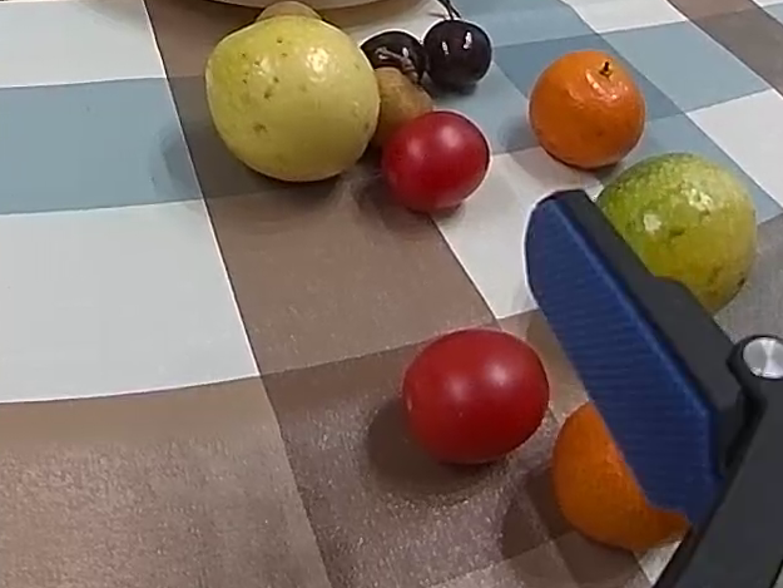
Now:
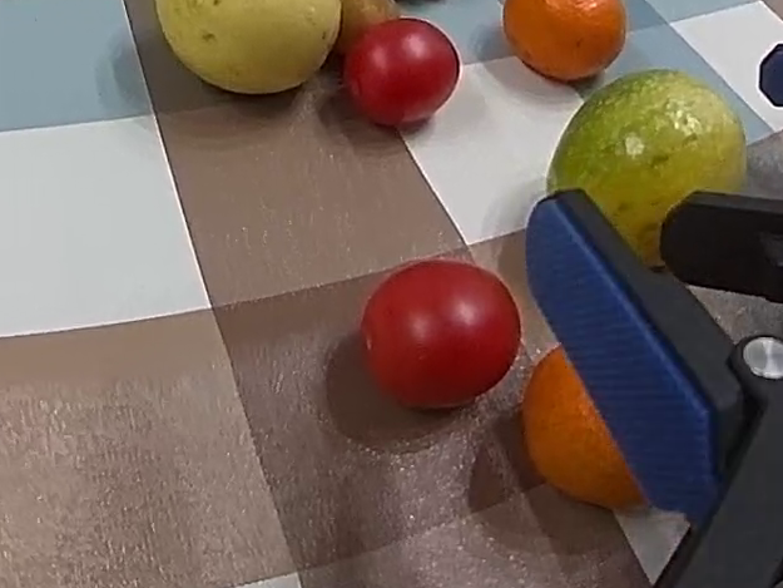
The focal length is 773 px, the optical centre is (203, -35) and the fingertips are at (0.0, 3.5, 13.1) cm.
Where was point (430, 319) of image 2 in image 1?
[466, 381]
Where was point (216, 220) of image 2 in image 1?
[263, 296]
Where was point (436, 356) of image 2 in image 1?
[471, 415]
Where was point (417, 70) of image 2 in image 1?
[451, 159]
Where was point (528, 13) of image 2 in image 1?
[552, 106]
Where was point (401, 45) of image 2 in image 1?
[436, 136]
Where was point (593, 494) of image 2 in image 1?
[617, 537]
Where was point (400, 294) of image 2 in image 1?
[437, 359]
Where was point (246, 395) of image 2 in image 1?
[293, 454]
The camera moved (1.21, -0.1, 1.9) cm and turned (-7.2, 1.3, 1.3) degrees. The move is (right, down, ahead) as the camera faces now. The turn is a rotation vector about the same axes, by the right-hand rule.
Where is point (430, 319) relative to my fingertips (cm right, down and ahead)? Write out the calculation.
Same point in image 1: (466, 381)
Lens distortion: too large to triangulate
Depth ≈ 16.4 cm
Right of the camera ≈ 5.4 cm
Down from the camera ≈ 8.4 cm
From the fingertips = (right, down, depth) - fingertips = (5.4, 8.4, 16.4) - (0.0, 3.5, 13.1) = (5.4, 4.9, 3.3) cm
If I closed now, would that point be between the fingertips? no
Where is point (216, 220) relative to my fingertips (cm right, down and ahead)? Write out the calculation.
Same point in image 1: (263, 296)
Lens distortion: too large to triangulate
Depth ≈ 22.9 cm
Right of the camera ≈ 0.4 cm
Down from the camera ≈ 7.8 cm
From the fingertips = (right, down, depth) - fingertips = (0.4, 7.8, 22.9) - (0.0, 3.5, 13.1) = (0.4, 4.3, 9.8) cm
If I closed now, would that point be between the fingertips? no
